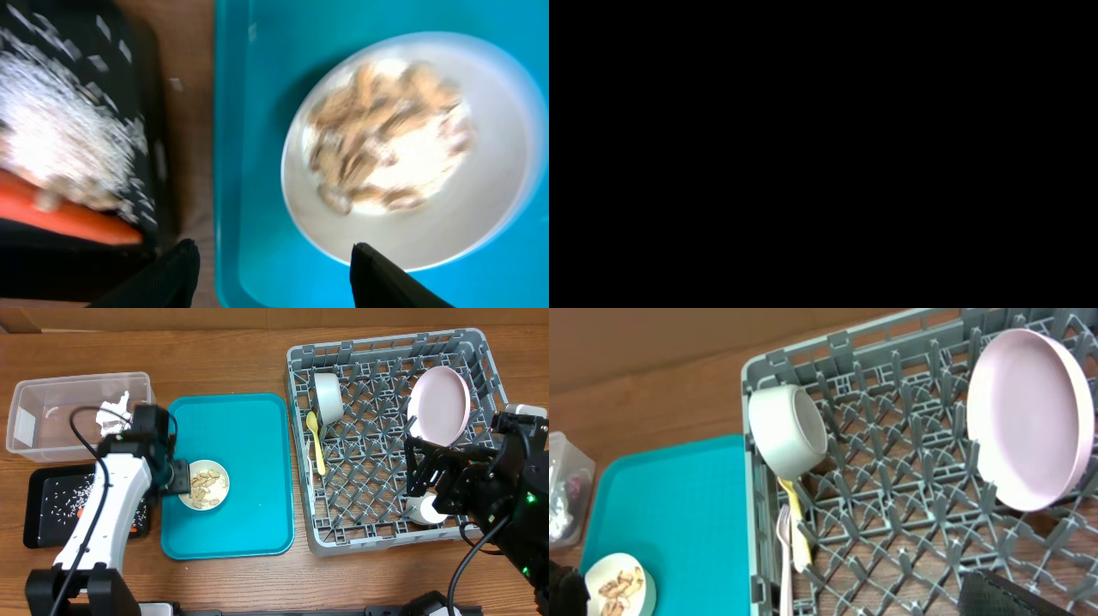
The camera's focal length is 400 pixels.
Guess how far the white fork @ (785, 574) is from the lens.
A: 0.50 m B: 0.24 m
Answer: A
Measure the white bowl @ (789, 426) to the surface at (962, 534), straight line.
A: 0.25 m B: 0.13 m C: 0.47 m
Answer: A
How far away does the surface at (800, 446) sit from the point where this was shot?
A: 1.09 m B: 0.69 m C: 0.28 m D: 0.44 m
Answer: D
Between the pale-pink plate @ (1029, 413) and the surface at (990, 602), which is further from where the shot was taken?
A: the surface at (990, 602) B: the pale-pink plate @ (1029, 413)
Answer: B
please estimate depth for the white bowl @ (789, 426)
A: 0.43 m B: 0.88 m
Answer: A
